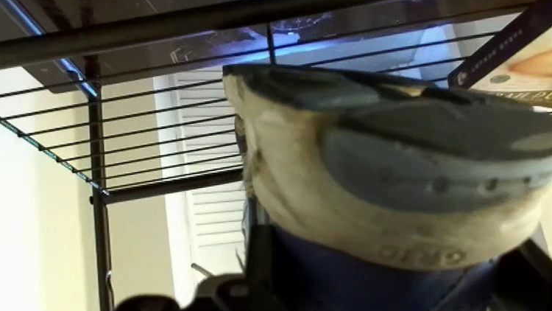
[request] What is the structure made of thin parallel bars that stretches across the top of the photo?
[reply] A wire shelf
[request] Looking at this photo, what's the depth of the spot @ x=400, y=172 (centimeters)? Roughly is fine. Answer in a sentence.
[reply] Its depth is about 12 cm.
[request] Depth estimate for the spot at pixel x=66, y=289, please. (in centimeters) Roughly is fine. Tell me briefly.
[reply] 121 cm.
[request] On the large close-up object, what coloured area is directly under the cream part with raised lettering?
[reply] A dark blue area
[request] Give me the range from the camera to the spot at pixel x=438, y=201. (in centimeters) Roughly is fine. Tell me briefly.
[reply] Roughly 12 cm from the viewpoint.
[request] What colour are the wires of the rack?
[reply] The wires of the rack are black.
